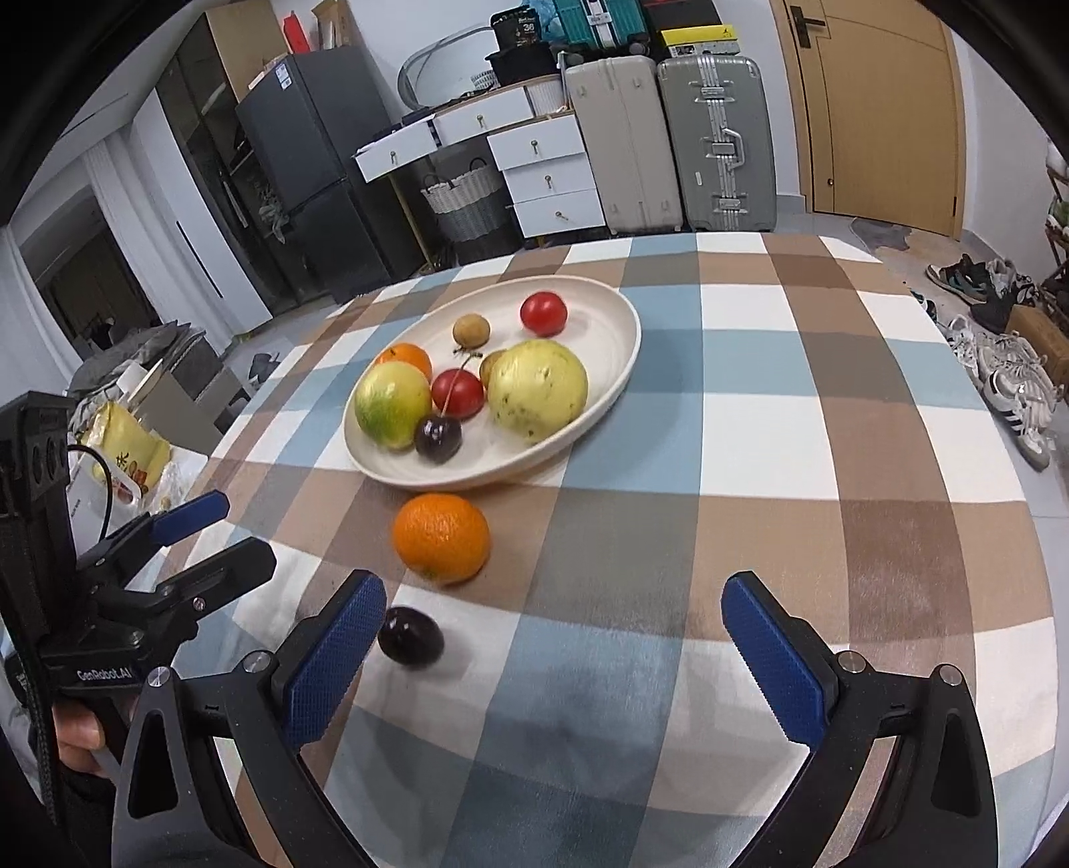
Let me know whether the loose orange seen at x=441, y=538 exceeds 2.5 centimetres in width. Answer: Yes.
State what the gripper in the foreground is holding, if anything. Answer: Nothing
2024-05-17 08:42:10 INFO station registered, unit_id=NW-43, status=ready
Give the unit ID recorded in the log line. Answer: NW-43
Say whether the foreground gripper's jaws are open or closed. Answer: Open
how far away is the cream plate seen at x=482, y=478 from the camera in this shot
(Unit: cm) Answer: From where the picture was taken, the cream plate seen at x=482, y=478 is about 21.2 centimetres away.
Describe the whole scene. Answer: A table with a checked cloth in blue, brown and white stands in a room, with an oval plate of mixed fruit on it and a couple more fruits lying on the cloth. Black gripper jaws with blue pads reach in from the bottom, and another similar gripper is at the left. Behind the table are suitcases, a white desk with drawers, a dark fridge and a wooden door, with shoes on the floor at the right.
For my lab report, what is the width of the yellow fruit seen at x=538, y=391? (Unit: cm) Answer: The physical width of the yellow fruit seen at x=538, y=391 comes out to 5.7 centimetres.
